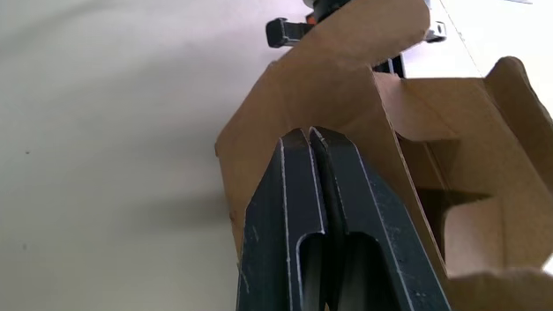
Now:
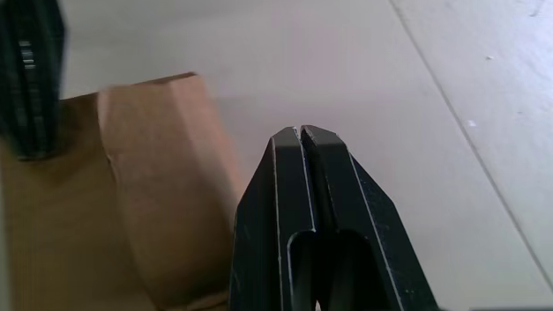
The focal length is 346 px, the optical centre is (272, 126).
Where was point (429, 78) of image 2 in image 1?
hidden
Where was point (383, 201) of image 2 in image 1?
on the gripper
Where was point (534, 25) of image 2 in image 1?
out of view
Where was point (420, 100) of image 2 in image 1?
hidden
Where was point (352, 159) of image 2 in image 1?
on the gripper
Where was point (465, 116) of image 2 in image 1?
hidden
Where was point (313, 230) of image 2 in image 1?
on the gripper
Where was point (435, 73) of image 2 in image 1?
hidden
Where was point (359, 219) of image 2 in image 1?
on the gripper
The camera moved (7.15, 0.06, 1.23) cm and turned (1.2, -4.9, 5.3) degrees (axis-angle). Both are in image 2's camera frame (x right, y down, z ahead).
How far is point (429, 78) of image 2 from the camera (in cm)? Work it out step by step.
Match in image 1: hidden, so can't triangulate
Depth ≈ 23.1 cm
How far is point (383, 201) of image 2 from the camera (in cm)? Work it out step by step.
Match in image 1: it moves with the camera, so can't triangulate
Depth ≈ 6.5 cm
